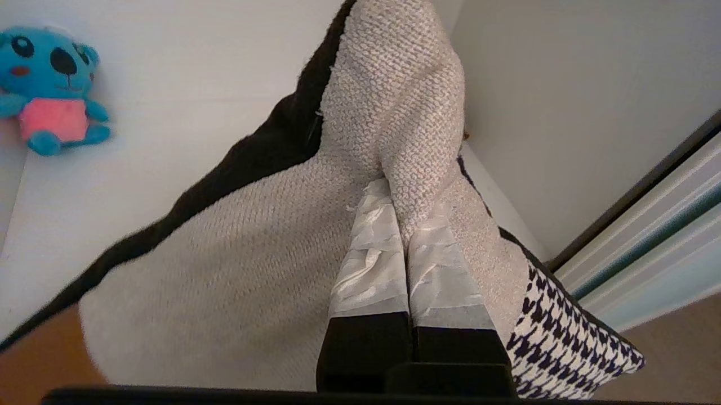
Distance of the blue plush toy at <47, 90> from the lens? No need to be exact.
approximately 0.46 meters
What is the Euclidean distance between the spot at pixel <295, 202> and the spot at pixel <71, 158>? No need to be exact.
approximately 0.54 meters
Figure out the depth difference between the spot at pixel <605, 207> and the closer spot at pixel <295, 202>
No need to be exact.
approximately 0.38 meters
